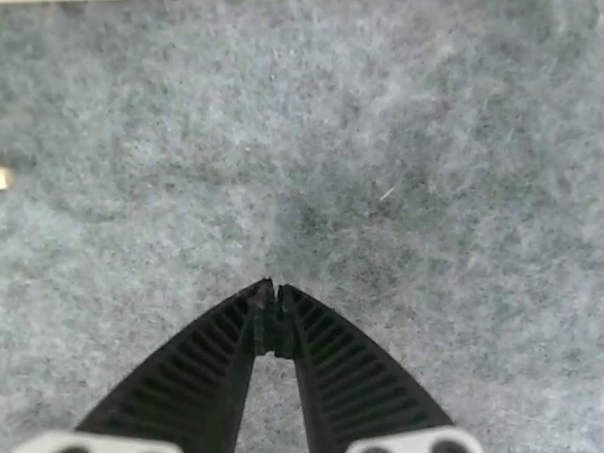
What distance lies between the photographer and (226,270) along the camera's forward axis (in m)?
0.130

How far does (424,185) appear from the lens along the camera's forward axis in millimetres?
127

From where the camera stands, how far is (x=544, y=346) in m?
0.144

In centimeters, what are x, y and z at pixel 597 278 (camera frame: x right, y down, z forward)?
(8.9, 1.5, 13.8)

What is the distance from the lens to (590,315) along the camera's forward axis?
142 millimetres

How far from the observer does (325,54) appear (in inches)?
4.64

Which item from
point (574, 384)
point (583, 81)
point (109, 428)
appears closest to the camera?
point (109, 428)

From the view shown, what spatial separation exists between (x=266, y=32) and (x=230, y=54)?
0.010 m

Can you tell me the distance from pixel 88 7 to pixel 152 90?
23 mm

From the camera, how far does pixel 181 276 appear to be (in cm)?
13.0

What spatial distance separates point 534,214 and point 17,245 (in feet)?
0.466

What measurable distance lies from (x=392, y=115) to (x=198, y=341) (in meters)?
0.074

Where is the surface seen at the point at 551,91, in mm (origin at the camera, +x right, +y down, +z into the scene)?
(67, -36, 123)

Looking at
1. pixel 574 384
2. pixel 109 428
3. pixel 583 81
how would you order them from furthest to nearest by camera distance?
1. pixel 574 384
2. pixel 583 81
3. pixel 109 428

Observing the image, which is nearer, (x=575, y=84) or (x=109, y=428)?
(x=109, y=428)

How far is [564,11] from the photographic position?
4.62 inches

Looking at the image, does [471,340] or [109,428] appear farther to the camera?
[471,340]

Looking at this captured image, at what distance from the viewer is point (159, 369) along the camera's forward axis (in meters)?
0.092

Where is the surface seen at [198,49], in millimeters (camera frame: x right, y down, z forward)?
(-26, -44, 116)

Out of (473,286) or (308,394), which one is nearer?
(308,394)

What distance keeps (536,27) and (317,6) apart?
2.23 inches

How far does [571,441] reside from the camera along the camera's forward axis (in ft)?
0.504

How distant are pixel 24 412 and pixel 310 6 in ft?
0.456
